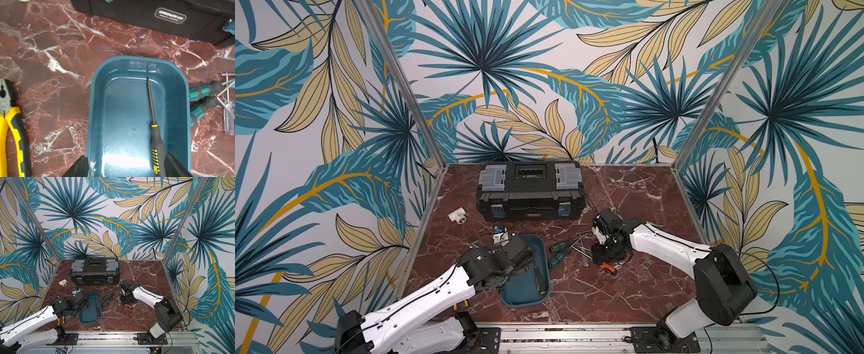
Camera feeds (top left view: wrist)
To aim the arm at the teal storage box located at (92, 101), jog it 52 millimetres left and 8 millimetres up.
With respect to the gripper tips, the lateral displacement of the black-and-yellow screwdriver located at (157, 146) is 60 millimetres right.
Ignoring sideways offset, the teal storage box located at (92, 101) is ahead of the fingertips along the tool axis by 83 millimetres.
